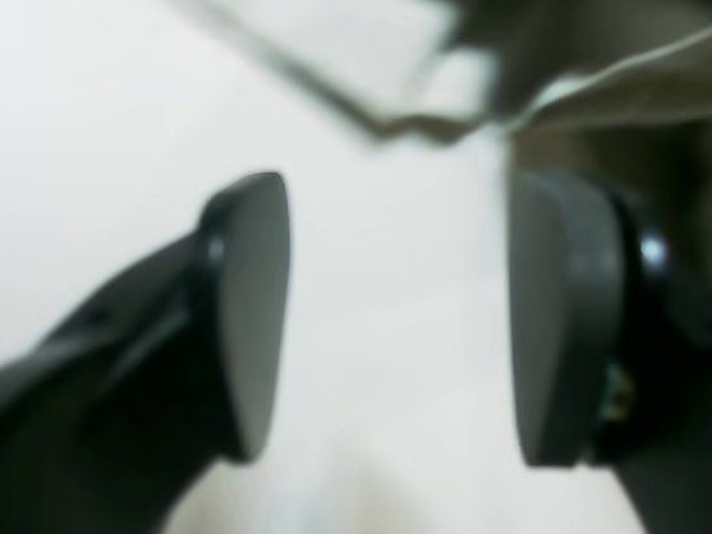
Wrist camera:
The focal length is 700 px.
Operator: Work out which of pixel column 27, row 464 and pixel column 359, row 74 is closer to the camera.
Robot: pixel column 27, row 464
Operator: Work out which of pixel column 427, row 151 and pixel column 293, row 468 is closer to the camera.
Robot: pixel column 293, row 468
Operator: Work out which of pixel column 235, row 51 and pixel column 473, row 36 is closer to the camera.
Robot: pixel column 235, row 51
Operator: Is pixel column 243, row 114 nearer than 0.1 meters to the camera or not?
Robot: no
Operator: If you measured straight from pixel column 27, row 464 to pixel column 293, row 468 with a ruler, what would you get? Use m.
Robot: approximately 0.125 meters
